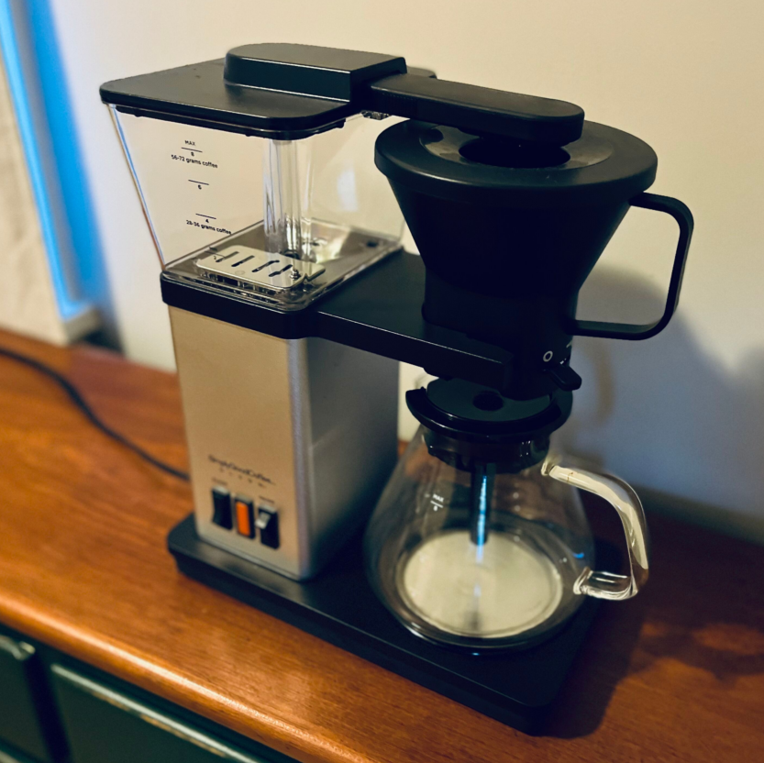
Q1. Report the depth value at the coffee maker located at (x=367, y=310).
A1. That's 25.2 in.

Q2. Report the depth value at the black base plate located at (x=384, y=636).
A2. That's 26.5 in.

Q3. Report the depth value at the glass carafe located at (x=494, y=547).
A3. That's 28.6 in.

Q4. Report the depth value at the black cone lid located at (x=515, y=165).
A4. That's 22.8 in.

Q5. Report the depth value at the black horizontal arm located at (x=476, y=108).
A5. That's 22.2 in.

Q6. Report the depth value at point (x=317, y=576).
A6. That's 28.3 in.

